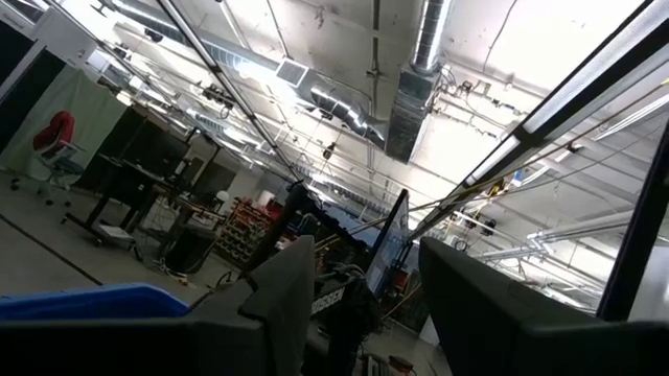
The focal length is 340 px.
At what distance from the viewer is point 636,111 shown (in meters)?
2.155

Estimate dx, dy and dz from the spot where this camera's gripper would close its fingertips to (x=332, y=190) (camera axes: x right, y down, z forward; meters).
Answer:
(-0.079, -0.026, 5.051)

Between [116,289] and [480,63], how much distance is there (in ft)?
8.620

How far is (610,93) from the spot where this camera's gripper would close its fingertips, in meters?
1.720

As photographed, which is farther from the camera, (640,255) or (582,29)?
(582,29)

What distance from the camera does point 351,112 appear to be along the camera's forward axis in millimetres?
3402

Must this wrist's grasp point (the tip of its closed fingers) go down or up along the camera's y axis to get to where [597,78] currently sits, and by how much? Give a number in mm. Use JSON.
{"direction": "up", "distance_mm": 471}

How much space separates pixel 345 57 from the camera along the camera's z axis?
312.0cm

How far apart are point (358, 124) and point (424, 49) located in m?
1.379

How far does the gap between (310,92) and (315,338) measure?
2.791 metres

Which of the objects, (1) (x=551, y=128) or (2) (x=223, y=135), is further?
(2) (x=223, y=135)

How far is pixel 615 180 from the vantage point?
275.1 cm

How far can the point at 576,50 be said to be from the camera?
6.609 feet

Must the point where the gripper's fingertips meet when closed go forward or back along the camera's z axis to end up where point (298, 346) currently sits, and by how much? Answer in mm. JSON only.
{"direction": "back", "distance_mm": 30}

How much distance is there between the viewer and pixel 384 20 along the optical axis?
249.5cm

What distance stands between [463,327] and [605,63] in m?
1.695

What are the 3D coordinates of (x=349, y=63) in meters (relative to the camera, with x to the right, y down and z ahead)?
(0.113, -1.193, 3.148)

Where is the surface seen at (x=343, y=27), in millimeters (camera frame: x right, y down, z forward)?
(48, -1343, 2767)

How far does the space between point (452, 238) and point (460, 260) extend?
511.9cm

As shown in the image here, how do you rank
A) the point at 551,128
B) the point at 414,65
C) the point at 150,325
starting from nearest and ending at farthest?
the point at 150,325
the point at 551,128
the point at 414,65

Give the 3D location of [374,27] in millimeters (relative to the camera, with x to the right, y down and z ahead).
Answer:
(287, -1259, 2593)

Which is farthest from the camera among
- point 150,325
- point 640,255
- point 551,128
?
point 551,128

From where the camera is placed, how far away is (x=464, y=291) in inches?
2.93

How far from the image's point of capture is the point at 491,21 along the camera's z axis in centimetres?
212.0

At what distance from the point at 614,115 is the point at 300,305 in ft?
9.519

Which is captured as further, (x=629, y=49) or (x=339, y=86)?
(x=339, y=86)

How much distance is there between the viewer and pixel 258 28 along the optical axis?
333.8 cm
